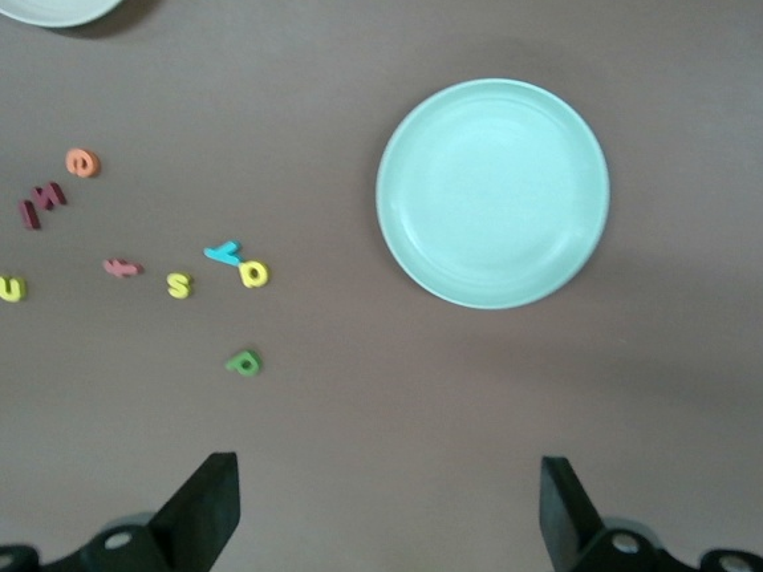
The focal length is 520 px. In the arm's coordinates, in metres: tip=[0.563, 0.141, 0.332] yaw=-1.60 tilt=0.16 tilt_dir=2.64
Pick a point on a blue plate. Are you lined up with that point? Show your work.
Blue plate: at (494, 191)
Going straight down, the gripper lands at: (438, 256)
Offset right in the image ≈ 0.050 m
Offset up in the image ≈ 0.059 m
Image right, in the arm's axes = (cos(yaw), sin(yaw)) = (cos(-1.60), sin(-1.60)) = (-0.029, -1.000)
Image up, in the arm's axes = (-sin(yaw), cos(yaw)) = (1.000, -0.029)
Move = offset right · image right + offset up · image up = 0.050 · (-0.029, -1.000) + 0.059 · (1.000, -0.029) = (0.058, -0.052) m
Target = tip + move = (0.563, 0.141) + (0.058, -0.052) = (0.621, 0.089) m
Distance to move = √(0.058² + (-0.052)²) = 0.078 m
Lined up (within 0.02 m)? 0.078 ≥ 0.02, so no
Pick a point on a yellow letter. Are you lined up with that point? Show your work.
Yellow letter: at (255, 272)
Going straight down, the gripper lands at: (438, 256)
Offset right in the image ≈ -0.182 m
Offset up in the image ≈ -0.019 m
Image right, in the arm's axes = (cos(yaw), sin(yaw)) = (cos(-1.60), sin(-1.60)) = (-0.029, -1.000)
Image up, in the arm's axes = (-sin(yaw), cos(yaw)) = (1.000, -0.029)
Move = offset right · image right + offset up · image up = -0.182 · (-0.029, -1.000) + (-0.019) · (1.000, -0.029) = (-0.014, 0.183) m
Target = tip + move = (0.563, 0.141) + (-0.014, 0.183) = (0.549, 0.324) m
Distance to move = √((-0.014)² + 0.183²) = 0.184 m
Lined up (within 0.02 m)? 0.184 ≥ 0.02, so no
